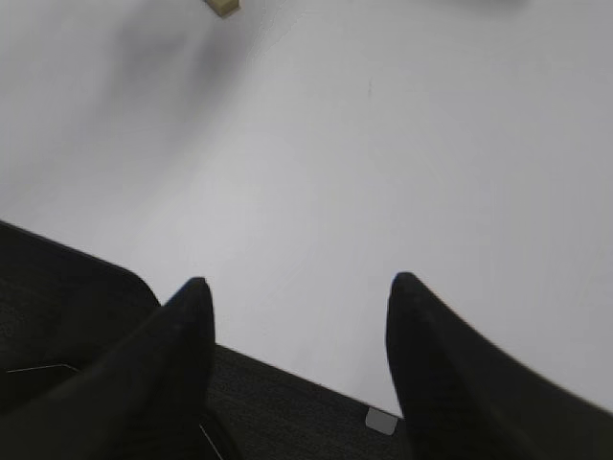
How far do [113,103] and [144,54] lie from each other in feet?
0.17

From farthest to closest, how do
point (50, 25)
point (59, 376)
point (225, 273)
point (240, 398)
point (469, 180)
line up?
point (240, 398) > point (59, 376) > point (50, 25) > point (469, 180) > point (225, 273)

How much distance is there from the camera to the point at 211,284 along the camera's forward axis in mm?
327

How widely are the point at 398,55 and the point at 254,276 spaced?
0.23 m

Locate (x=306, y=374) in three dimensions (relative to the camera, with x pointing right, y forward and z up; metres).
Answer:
(-0.002, 0.307, -0.105)

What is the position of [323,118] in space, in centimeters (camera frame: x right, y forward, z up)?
(1.2, 38.3, 7.7)

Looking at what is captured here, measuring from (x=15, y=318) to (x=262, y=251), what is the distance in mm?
898

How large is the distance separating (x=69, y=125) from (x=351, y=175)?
224 millimetres

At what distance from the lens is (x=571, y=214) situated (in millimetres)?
358

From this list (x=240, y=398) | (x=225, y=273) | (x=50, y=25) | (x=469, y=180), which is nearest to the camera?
(x=225, y=273)

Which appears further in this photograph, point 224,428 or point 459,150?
point 224,428

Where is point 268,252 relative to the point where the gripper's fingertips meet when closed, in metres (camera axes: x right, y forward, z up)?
(-0.028, 0.216, -0.003)

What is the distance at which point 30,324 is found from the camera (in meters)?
0.99

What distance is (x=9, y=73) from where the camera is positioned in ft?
1.27

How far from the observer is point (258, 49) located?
0.41 meters

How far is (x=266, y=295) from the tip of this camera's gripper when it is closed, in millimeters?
208

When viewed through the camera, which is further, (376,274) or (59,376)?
(59,376)

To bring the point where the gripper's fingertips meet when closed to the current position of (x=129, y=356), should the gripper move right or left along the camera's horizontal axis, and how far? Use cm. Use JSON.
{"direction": "left", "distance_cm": 3.0}

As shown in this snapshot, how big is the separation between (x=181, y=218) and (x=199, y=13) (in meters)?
0.20

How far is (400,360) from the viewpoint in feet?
0.36

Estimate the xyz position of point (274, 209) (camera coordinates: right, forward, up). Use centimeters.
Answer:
(-2.5, 35.0, 0.2)

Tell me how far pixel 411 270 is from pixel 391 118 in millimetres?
129

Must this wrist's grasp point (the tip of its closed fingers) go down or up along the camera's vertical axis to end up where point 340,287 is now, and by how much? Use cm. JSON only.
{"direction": "down", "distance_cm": 2.7}

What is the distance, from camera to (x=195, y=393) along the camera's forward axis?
10.2 cm

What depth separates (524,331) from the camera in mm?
323

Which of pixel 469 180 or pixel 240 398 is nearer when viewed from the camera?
pixel 469 180

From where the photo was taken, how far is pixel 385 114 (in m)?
0.39
